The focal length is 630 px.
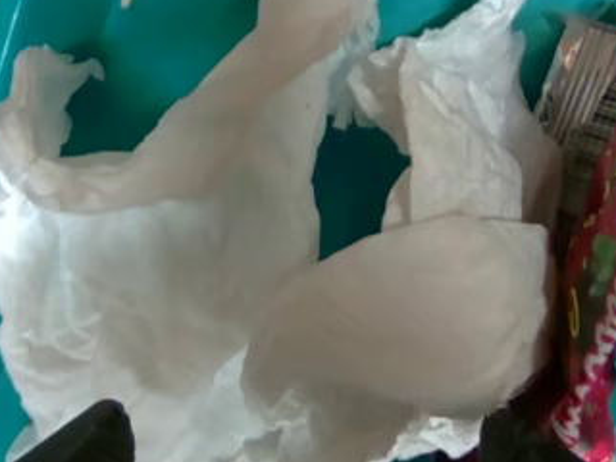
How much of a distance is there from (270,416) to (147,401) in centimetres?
2.7

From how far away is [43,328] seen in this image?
0.12m

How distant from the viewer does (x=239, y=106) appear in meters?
0.11

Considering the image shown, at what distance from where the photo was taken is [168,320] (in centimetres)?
12.1

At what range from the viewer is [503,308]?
0.10m

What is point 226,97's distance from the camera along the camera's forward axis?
113mm

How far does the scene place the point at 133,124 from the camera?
0.432 ft

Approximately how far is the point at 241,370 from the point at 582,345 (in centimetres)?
5.8

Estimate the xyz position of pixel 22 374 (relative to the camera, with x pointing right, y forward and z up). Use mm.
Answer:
(-57, 125, -29)

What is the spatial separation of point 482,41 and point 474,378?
0.06 meters

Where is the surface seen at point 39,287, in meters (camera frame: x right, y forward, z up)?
(-0.052, 0.122, -0.011)

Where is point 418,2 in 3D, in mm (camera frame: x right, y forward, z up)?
(22, 125, 46)

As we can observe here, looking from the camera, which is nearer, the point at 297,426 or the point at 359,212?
the point at 297,426

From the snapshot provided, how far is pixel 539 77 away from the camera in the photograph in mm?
126

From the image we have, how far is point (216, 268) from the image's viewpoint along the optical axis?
0.12 meters

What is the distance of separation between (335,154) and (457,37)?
3.5 cm

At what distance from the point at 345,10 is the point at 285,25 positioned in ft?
0.04

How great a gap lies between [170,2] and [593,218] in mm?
90

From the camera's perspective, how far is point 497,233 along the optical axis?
0.10 metres

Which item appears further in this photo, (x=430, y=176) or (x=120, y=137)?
(x=120, y=137)
